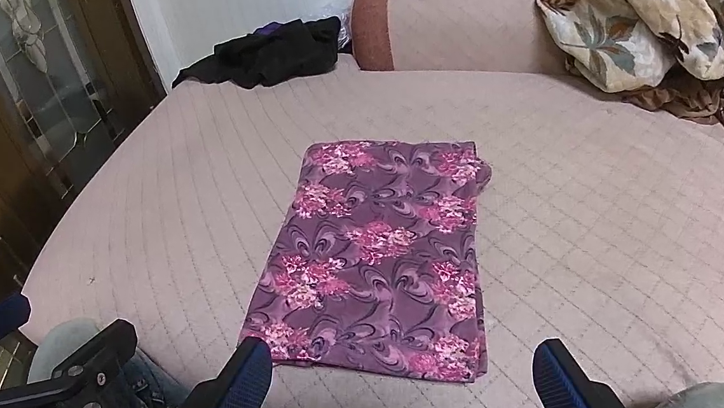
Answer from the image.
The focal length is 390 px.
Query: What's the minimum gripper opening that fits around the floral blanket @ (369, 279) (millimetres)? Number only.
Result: 210
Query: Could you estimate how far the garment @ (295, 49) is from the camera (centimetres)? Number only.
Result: 74.6
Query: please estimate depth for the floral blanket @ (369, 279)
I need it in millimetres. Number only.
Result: 362
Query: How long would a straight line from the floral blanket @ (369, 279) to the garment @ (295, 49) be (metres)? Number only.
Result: 0.614
